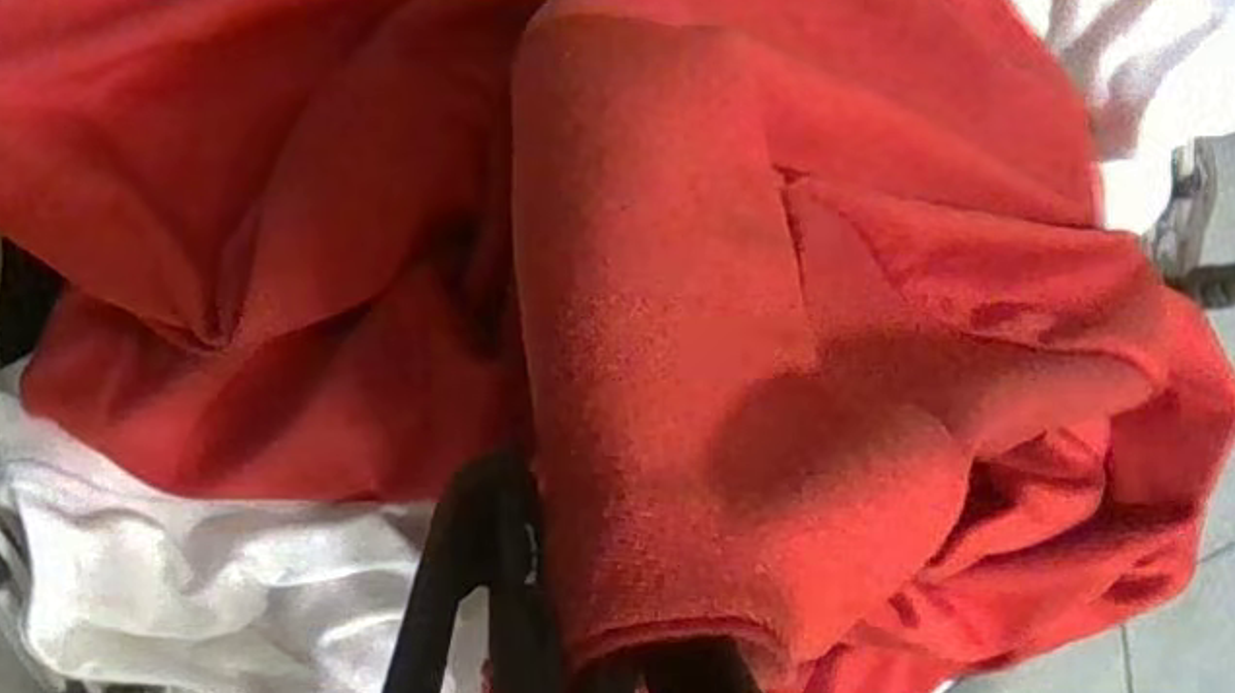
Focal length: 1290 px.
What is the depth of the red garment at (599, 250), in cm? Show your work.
Real size ~ 22.3 cm
Edges: (175, 490), (1016, 16)
Size in the image = sqrt((1016 - 175)**2 + (490 - 16)**2) = 965 px
Depth = focal length * real size / size in the image = 1290 * 22.3 / 965 = 29.8 cm
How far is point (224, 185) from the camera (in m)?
0.296
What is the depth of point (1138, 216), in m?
0.342
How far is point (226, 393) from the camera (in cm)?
31.7
